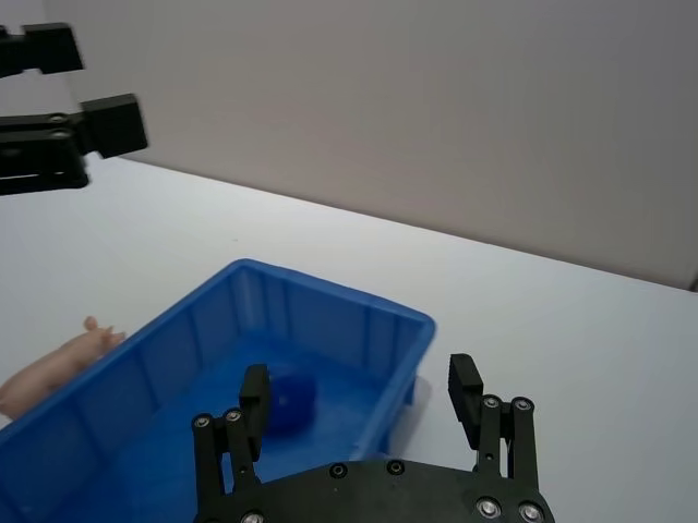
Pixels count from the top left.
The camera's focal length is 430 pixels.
(1) When you look at this photo, can you tell me which of the two, the spot at <502, 87> or the spot at <317, 350>, is positioned farther away from the camera that took it?
Solution: The spot at <502, 87> is more distant.
(2) Depth estimate for the spot at <221, 374>, please.
Solution: 13.7 inches.
(3) delta depth the spot at <319, 218> vs the spot at <27, 455>?
Solution: Around 13.5 inches deeper.
(4) Depth of the spot at <206, 155> from the viewer?
Solution: 26.7 inches.
(5) What's the range from the camera to the spot at <501, 365>?
Solution: About 14.4 inches from the camera.
(6) If you stretched a string from the spot at <501, 365> straight to the spot at <502, 87>, how long would it be?
Solution: About 11.2 inches.
